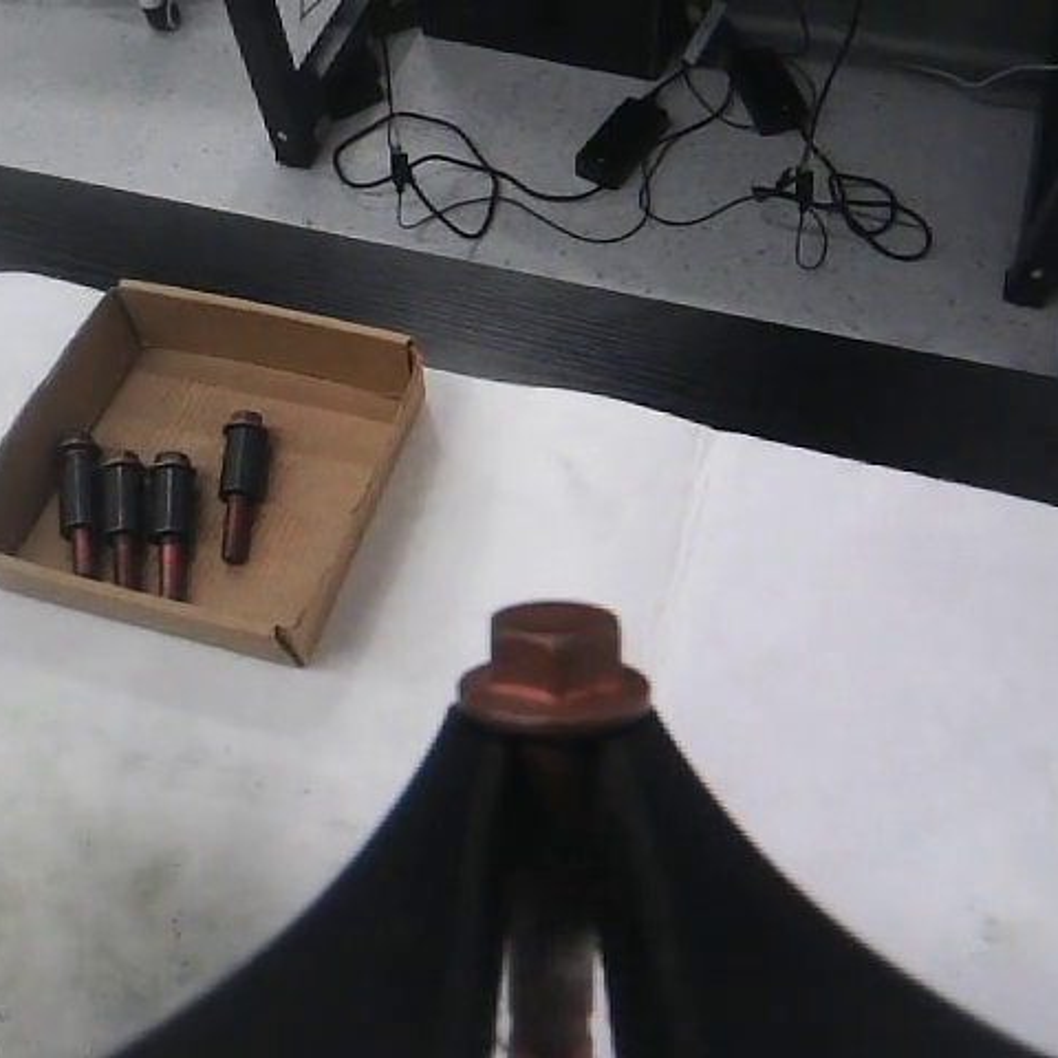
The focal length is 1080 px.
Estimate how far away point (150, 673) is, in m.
0.461
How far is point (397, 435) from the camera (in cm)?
49.2
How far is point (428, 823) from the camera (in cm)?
8.9
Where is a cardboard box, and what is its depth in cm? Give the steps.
Location: (347, 501)
Opposite edges: (20, 413), (374, 507)
Apparent size = sqrt((374 - 20)**2 + (507 - 413)**2) = 366 px
Physical size ~ 16.7 cm
Distance = focal length * physical size / apparent size = 1080 * 16.7 / 366 = 49.3 cm
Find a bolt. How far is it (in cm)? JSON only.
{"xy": [556, 657], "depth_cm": 10.7}
